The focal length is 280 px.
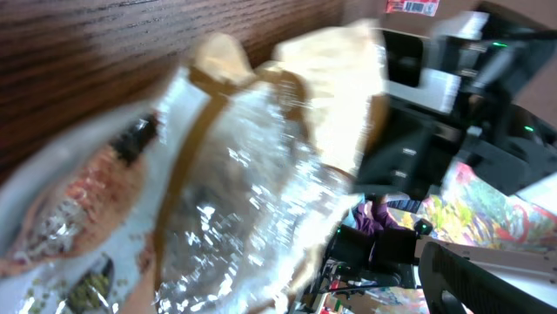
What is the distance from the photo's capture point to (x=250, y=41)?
124 millimetres

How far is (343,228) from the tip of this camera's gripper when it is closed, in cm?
41.5

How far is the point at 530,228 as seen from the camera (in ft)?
7.472

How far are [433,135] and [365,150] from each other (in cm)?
5.6

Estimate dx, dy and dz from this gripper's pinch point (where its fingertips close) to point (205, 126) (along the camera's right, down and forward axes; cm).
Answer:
(-2.5, -4.5, 0.4)

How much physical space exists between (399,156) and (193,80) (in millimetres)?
166

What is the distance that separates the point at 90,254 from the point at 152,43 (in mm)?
59

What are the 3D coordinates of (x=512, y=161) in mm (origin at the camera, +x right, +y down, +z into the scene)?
(213, 4, 255)

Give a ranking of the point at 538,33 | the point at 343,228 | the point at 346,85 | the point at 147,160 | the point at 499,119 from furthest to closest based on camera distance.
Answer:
the point at 343,228 > the point at 499,119 > the point at 538,33 > the point at 346,85 > the point at 147,160

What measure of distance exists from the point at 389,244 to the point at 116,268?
0.441 metres

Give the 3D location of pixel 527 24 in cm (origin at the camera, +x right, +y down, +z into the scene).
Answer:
(18.8, -10.0, 21.1)

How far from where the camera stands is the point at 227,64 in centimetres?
10.9

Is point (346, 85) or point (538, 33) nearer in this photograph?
point (346, 85)

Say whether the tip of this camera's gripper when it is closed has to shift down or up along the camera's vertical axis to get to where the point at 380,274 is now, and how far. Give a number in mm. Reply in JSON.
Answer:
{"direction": "down", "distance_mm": 147}

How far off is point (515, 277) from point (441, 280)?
0.390m

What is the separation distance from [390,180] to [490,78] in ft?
0.420

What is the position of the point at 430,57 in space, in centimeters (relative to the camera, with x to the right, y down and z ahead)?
(9.9, -6.6, 18.3)

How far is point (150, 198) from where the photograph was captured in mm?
87

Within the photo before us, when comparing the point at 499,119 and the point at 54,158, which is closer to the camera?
the point at 54,158

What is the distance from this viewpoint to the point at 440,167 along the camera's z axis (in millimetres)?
219

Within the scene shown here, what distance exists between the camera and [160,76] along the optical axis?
3.37 inches

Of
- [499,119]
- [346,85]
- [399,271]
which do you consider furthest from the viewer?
[399,271]

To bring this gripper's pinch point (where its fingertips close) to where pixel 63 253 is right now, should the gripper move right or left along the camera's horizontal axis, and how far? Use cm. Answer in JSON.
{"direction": "left", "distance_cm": 5.0}

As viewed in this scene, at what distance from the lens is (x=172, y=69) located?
8.9 centimetres

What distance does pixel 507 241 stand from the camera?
89.36 inches

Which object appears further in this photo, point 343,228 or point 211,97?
point 343,228

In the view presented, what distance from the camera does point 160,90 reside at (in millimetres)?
87
